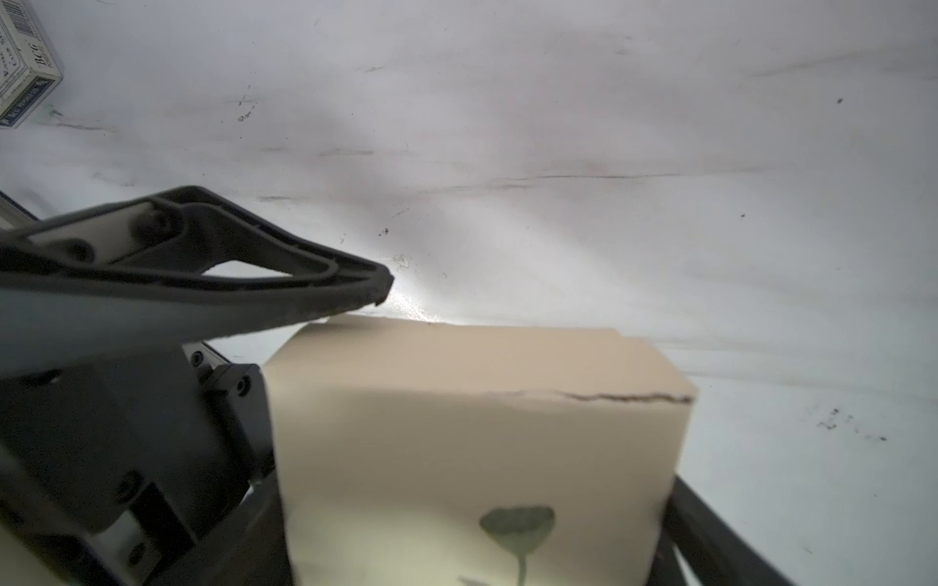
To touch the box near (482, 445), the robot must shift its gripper 0.2 inches right, 1.2 inches up and 0.6 inches back.
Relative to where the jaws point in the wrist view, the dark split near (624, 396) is 1.6 inches up.
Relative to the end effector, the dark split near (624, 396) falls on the right.
